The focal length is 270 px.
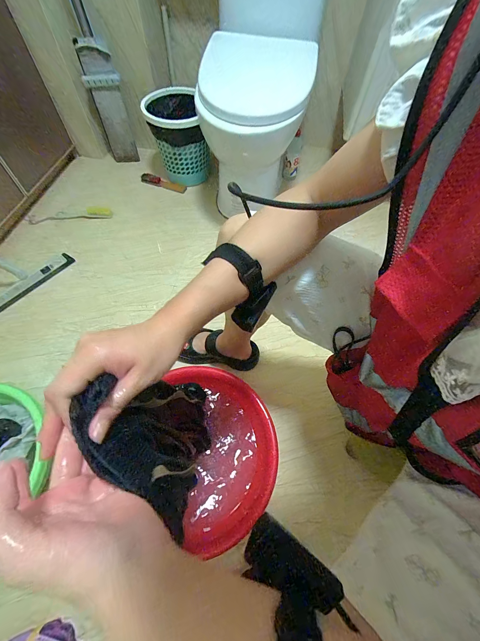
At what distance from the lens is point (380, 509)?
1.069ft

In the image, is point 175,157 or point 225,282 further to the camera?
point 175,157

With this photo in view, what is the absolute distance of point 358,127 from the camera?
861 mm

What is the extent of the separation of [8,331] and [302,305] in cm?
89.9

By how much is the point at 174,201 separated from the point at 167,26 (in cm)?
65.1

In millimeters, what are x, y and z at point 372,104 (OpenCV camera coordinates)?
(399, -649, 803)

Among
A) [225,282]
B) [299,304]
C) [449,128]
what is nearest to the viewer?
[449,128]

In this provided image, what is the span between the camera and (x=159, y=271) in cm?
94.5

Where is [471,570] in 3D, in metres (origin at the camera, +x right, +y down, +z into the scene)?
(0.200, 0.215, 0.229)

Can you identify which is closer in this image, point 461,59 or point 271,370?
point 461,59

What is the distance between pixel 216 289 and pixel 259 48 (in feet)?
3.922

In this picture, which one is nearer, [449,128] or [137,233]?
[449,128]

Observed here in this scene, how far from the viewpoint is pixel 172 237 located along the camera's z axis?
3.419ft

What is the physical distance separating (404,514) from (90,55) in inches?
58.33

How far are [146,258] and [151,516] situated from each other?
91.1 centimetres

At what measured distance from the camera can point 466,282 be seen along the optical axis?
0.203 m

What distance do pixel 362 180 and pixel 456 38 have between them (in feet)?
0.357

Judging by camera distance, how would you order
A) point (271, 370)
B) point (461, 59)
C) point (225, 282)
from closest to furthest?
1. point (461, 59)
2. point (225, 282)
3. point (271, 370)

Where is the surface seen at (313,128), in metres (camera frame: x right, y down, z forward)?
(0.303, -0.792, 1.100)

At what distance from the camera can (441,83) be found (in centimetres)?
18.0

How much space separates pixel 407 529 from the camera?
28.0cm

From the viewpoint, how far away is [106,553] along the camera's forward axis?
0.487 ft

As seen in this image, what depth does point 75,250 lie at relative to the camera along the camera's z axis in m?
0.961
